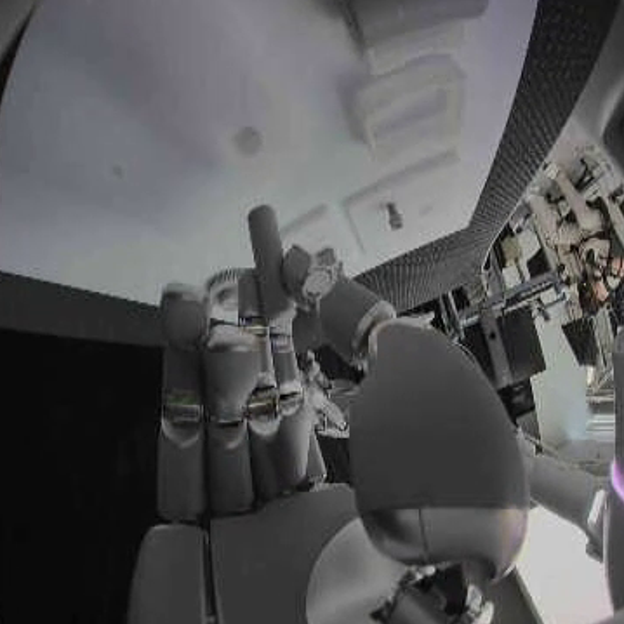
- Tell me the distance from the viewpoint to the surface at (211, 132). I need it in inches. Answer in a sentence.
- The distance from the camera to the surface at (211, 132) comes out to 4.7 inches.
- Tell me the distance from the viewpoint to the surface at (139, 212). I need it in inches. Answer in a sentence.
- The distance from the camera to the surface at (139, 212) comes out to 5.5 inches.
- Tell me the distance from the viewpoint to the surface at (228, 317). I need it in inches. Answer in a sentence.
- The distance from the camera to the surface at (228, 317) comes out to 13.1 inches.
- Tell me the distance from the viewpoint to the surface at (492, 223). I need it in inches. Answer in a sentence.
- The distance from the camera to the surface at (492, 223) comes out to 12.3 inches.
